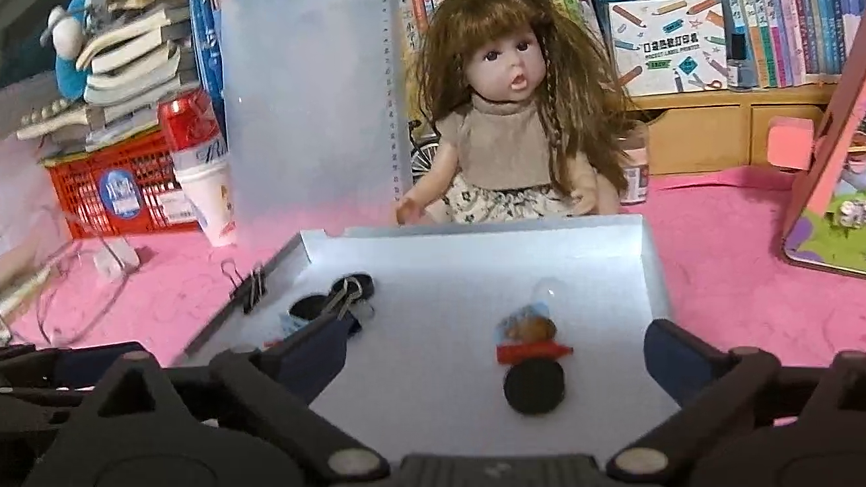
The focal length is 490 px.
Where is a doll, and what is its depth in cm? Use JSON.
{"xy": [522, 96], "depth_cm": 40.0}
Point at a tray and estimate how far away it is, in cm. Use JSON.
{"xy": [419, 385], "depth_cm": 27.6}
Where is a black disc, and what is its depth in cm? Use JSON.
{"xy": [532, 382], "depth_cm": 25.7}
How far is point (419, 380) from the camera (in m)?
0.280
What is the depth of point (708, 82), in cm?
46.1
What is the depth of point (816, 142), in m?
0.331
